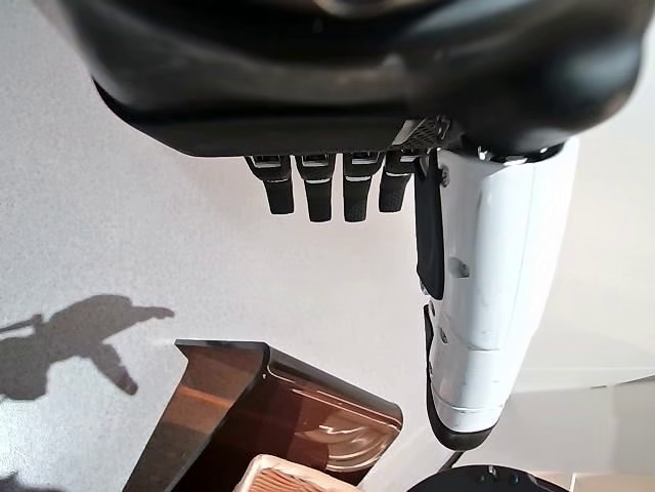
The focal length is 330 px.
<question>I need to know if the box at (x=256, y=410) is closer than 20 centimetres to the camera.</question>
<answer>No</answer>
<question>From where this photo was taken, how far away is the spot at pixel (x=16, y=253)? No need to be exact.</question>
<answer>51 centimetres</answer>
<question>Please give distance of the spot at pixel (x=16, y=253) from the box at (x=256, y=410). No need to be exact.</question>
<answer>47 centimetres</answer>
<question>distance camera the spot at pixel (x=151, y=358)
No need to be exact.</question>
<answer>58 centimetres</answer>
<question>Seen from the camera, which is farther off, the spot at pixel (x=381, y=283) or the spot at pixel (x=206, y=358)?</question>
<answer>The spot at pixel (x=381, y=283)</answer>
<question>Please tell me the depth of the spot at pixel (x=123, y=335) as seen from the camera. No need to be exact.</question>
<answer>56 centimetres</answer>
